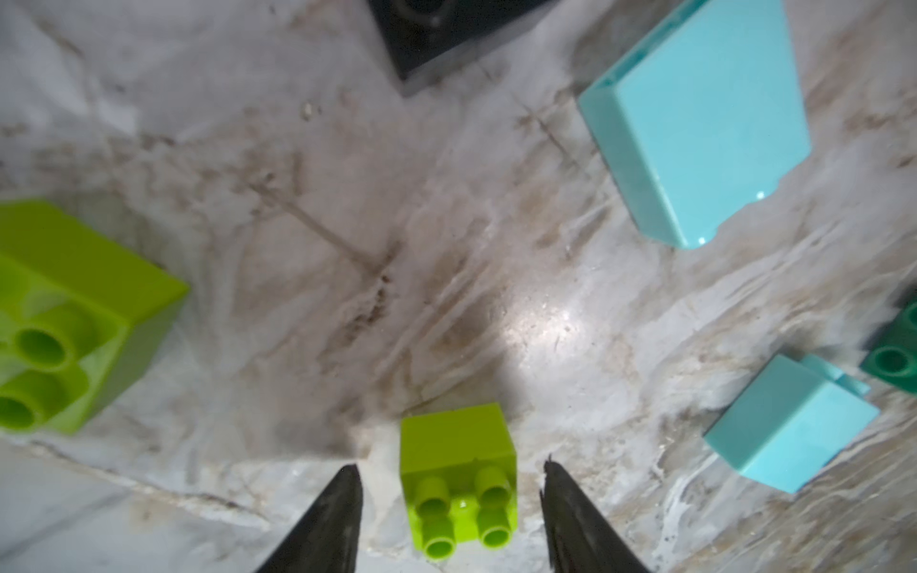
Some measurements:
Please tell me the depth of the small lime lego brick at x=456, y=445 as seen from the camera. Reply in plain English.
Maybe 3.5 inches.
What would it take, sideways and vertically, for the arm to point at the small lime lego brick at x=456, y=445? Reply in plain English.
Slide 0.0 inches to the right and 0.5 inches up.
